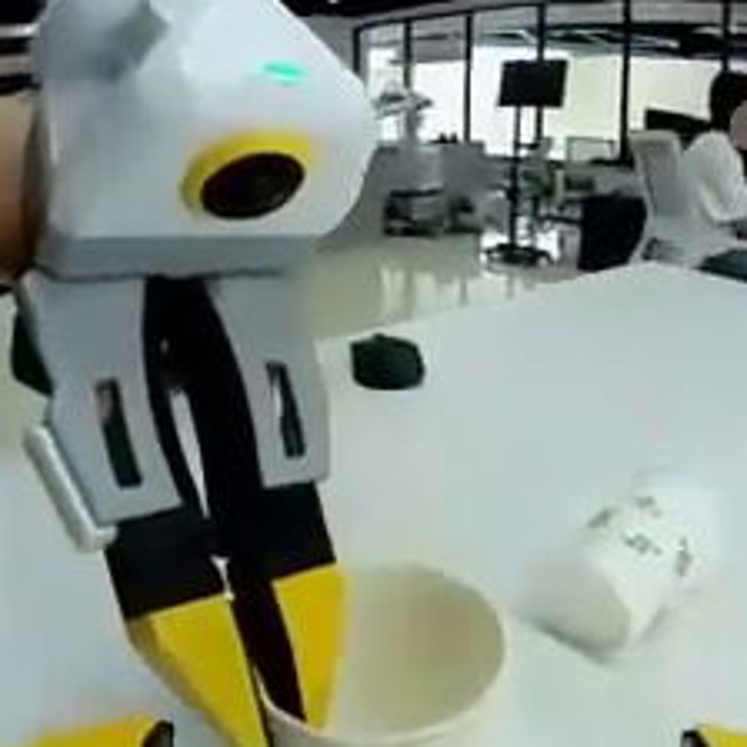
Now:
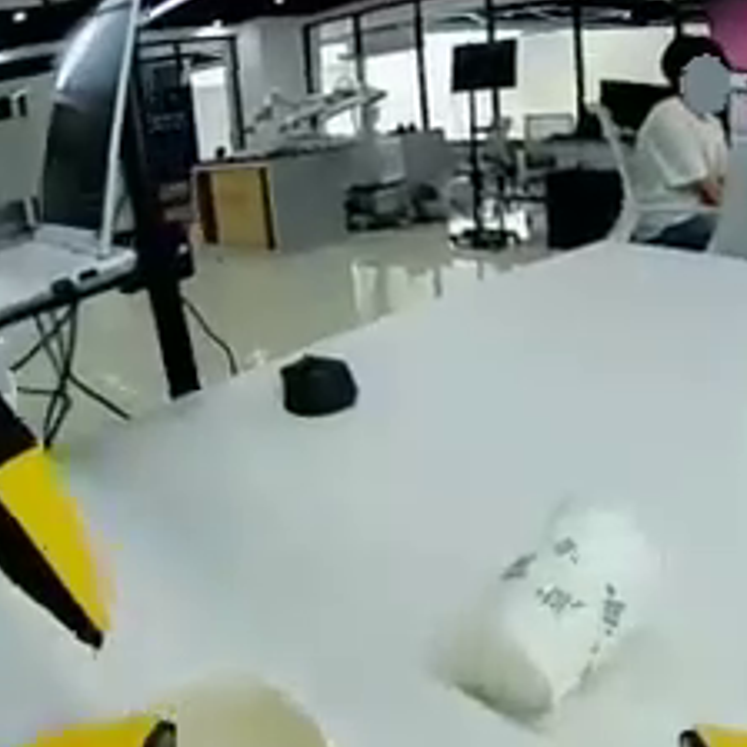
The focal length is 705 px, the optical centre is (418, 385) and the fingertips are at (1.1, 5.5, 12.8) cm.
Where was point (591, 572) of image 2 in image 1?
[669, 525]
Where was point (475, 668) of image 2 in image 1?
[554, 603]
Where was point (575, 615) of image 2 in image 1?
[654, 559]
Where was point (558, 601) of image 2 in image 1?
[641, 545]
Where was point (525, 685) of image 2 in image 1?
[605, 618]
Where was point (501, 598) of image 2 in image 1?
[586, 541]
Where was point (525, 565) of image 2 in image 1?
[606, 516]
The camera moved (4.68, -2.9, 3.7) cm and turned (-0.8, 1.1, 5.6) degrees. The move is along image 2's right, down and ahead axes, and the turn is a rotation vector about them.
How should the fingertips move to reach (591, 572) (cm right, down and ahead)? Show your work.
In image 1: (669, 525)
Lens distortion: large, but it has little effect on this depth
With the camera's turn undone = (669, 525) rotated by (0.8, -1.1, -5.6) degrees = (665, 490)
Parallax in y = 490 - 572 = -82 px
Pixels from centre = 490 - 385 = 105 px
Depth = (focal length * move down - pixels from centre * move ahead) / parallax = (705 * (-2.9) - 105 * 3.7) / (-82) = (-2044.5 - 388.5) / (-82) = -2433 / (-82) = 29.7 cm
Right of the camera ~ 7.6 cm
Down from the camera ~ 8.2 cm
From the fingertips = (right, down, depth) - fingertips = (7.6, 8.2, 29.7) - (1.1, 5.5, 12.8) = (6.5, 2.7, 16.9) cm
Is that point where the fingertips would close? no
